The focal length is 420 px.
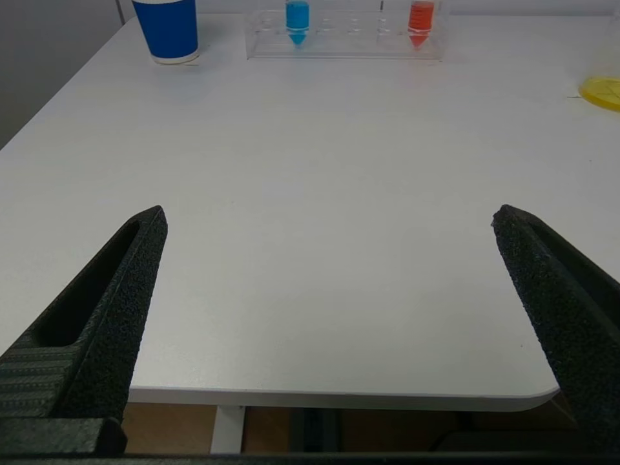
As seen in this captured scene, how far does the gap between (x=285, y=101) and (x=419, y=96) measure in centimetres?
14.5

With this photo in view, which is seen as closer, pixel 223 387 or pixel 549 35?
pixel 223 387

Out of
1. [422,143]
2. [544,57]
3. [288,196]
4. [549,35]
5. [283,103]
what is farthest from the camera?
[549,35]

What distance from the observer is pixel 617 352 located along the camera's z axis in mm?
74

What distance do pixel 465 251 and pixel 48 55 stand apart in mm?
794

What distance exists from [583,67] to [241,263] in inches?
19.54

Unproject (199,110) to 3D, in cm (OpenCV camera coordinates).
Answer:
(-11.4, -12.7, 42.8)

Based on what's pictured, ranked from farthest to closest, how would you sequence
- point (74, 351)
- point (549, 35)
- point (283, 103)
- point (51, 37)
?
point (51, 37), point (549, 35), point (283, 103), point (74, 351)

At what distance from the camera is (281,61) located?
1.712 ft

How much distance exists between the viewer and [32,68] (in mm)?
744

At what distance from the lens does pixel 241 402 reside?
0.729 feet

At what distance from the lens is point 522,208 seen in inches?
12.55

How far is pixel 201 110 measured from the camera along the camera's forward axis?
0.428m

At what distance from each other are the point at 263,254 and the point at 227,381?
0.091 meters

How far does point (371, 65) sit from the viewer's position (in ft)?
1.678

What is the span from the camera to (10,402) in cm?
6.3

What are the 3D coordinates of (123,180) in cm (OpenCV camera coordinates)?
(-15.5, -4.3, 34.1)

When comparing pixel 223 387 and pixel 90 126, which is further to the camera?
pixel 90 126

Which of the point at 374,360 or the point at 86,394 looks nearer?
the point at 86,394

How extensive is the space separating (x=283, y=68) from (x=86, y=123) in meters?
0.233

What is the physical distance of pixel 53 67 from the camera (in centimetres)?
74.2

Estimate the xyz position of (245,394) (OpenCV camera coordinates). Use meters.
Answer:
(-0.034, 0.085, 0.218)

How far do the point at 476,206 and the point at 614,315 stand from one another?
0.803 feet
